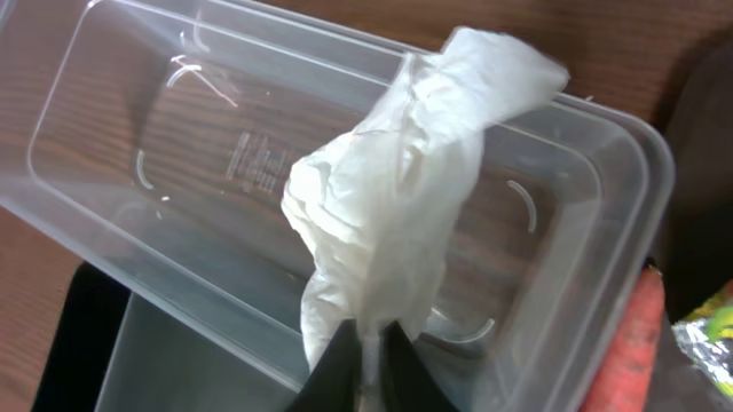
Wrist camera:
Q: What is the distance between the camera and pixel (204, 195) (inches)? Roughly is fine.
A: 11
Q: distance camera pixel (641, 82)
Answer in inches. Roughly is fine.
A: 8
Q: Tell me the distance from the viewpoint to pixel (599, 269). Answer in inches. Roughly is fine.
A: 5
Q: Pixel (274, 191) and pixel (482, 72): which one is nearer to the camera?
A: pixel (482, 72)
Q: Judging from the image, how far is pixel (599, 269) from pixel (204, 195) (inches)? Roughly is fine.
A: 10
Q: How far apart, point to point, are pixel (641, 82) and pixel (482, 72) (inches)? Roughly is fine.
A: 6
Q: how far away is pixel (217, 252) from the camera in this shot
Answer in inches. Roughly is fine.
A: 10
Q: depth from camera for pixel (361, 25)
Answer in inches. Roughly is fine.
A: 10
